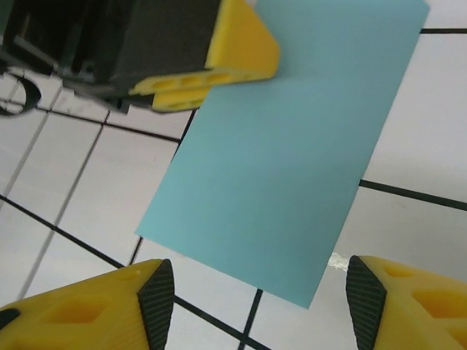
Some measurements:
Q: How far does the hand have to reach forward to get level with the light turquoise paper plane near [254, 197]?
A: 5.9 cm
